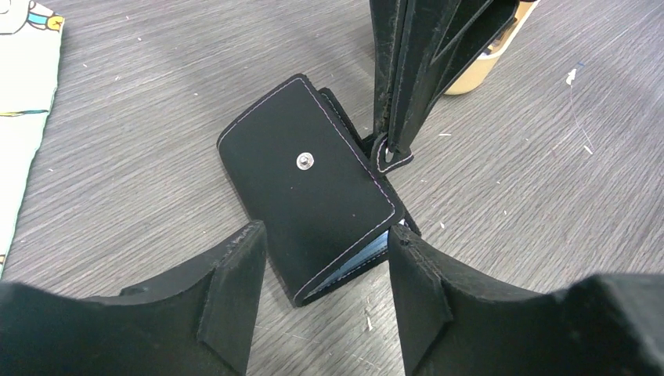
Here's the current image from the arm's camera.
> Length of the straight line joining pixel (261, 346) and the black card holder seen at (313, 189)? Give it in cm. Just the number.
8.1
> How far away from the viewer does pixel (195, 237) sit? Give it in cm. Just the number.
18.6
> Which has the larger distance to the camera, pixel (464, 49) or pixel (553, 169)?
pixel (553, 169)
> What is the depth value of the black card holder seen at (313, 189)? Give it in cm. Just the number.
17.0
